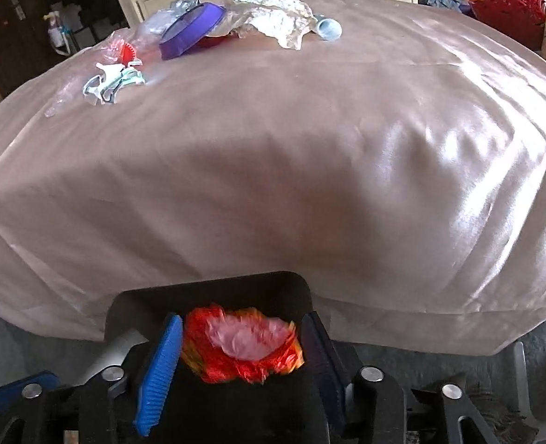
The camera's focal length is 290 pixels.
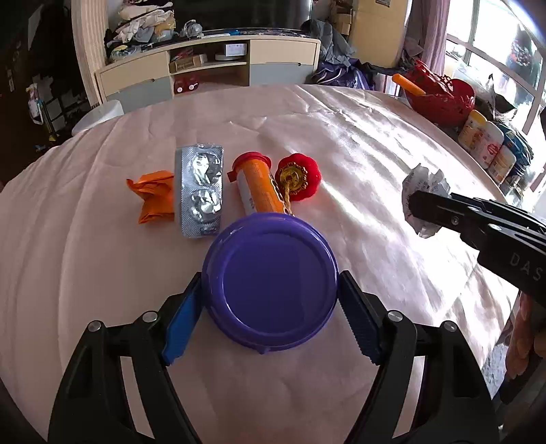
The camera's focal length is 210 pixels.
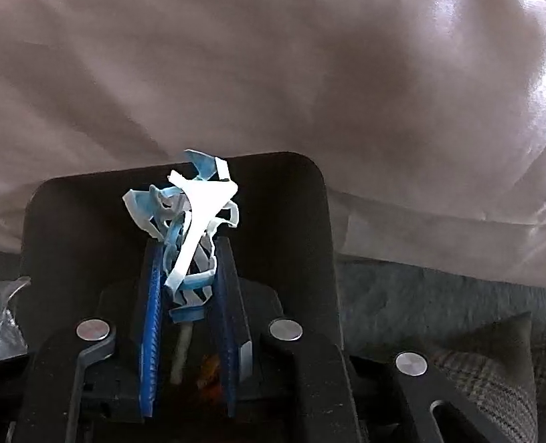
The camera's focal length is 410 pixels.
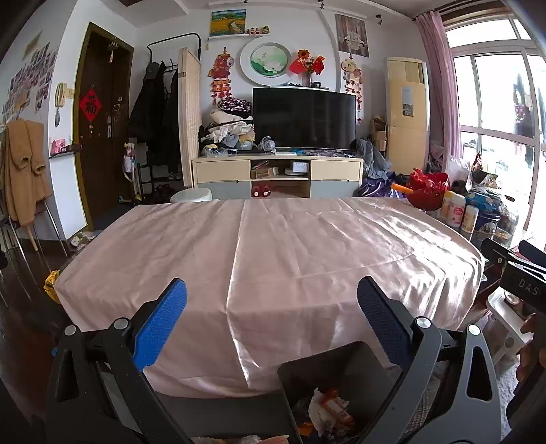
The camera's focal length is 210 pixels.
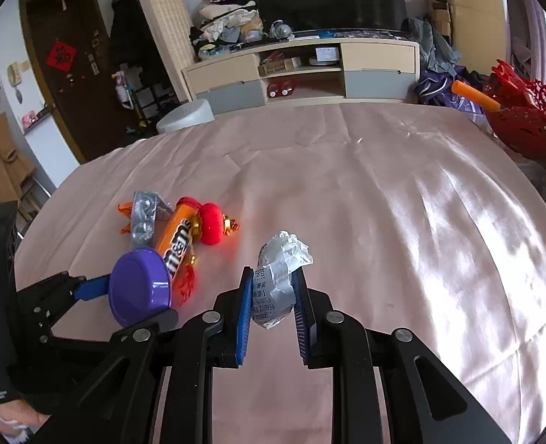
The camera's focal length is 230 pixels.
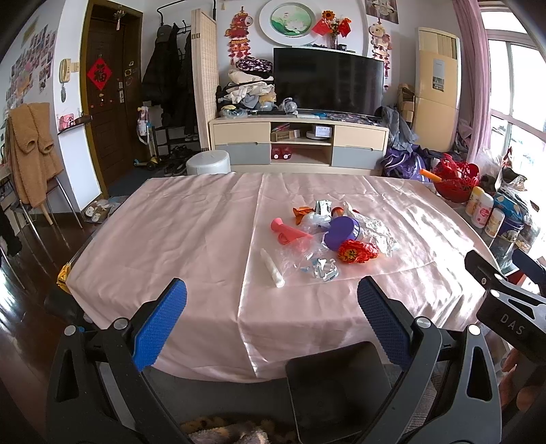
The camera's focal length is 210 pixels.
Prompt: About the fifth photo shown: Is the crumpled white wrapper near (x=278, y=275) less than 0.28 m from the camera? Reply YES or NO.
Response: YES

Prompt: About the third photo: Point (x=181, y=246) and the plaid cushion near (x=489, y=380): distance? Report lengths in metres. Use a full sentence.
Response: Measured in 3D, the distance from point (x=181, y=246) to the plaid cushion near (x=489, y=380) is 0.303 m.

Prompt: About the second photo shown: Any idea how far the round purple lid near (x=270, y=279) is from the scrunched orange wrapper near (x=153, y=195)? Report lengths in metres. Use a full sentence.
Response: The real-world distance between the round purple lid near (x=270, y=279) and the scrunched orange wrapper near (x=153, y=195) is approximately 0.107 m.

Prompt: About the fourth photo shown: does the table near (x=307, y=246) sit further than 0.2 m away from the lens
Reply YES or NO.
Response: YES

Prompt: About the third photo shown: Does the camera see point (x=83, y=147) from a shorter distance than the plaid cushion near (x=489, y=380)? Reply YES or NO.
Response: YES

